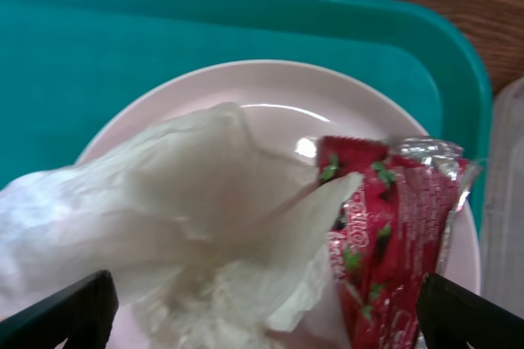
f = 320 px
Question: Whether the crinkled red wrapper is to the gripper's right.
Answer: yes

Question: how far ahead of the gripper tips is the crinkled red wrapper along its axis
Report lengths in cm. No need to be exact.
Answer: 3 centimetres

